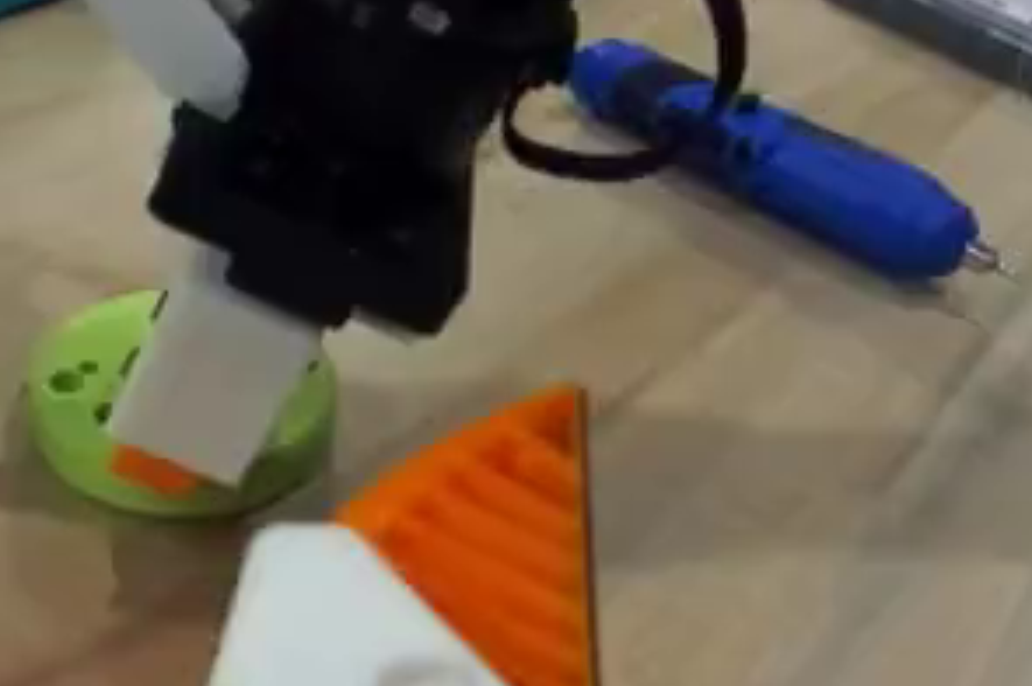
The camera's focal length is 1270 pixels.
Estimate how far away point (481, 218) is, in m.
0.53
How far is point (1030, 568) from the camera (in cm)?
43.7
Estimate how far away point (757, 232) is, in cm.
57.5
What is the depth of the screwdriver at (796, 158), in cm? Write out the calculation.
Real size ≈ 4.3 cm
Opposite edges: (771, 210), (814, 123)
Apparent size = √((814 − 771)² + (210 − 123)²) = 97 px
Depth = focal length × real size ÷ apparent size = 1270 × 4.3 ÷ 97 = 56.3 cm
